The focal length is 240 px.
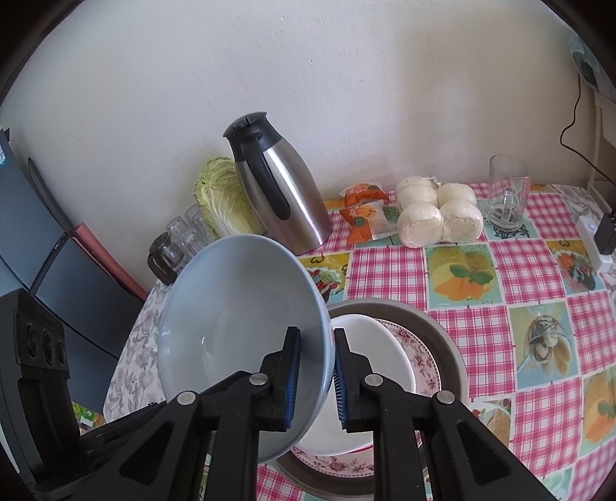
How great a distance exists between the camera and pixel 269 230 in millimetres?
457

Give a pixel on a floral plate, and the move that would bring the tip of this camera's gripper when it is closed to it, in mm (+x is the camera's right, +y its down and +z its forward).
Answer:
(421,358), offset (116, 56, 93)

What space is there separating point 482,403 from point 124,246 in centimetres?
152.4

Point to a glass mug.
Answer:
(504,192)

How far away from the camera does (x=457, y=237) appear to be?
333 millimetres

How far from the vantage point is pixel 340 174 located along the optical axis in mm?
538

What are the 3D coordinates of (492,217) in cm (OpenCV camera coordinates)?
(33.1, -10.0, 33.4)

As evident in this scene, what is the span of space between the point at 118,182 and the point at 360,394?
3.440 ft

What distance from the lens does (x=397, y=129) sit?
414mm

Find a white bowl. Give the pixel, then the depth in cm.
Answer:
[387,356], 17.4 cm

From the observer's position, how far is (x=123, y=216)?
31.91 inches

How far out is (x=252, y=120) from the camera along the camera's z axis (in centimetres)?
30.1

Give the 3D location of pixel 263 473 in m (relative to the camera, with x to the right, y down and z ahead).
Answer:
(-0.066, 0.271, 0.228)

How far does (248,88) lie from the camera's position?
1.267 feet

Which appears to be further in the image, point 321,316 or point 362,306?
point 362,306

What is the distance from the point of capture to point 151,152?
0.544 meters

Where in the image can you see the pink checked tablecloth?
(473,335)

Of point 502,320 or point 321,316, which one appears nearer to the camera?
point 321,316

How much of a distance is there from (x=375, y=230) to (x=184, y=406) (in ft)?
1.275

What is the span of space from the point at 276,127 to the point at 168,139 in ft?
1.101

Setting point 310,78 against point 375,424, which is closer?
point 375,424
